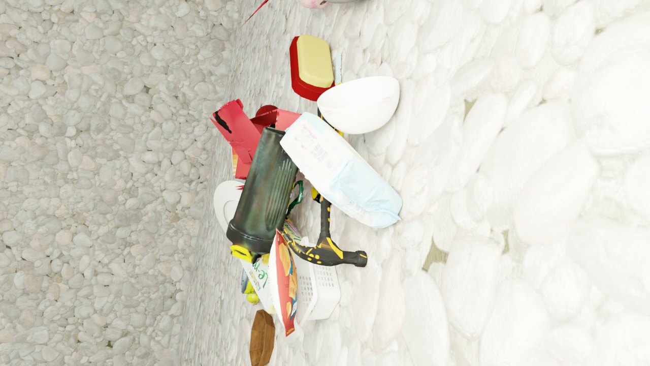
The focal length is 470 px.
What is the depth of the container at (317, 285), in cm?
75.2
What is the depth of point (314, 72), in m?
0.903
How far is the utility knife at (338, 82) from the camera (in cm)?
85.7
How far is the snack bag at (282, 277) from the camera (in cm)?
68.5
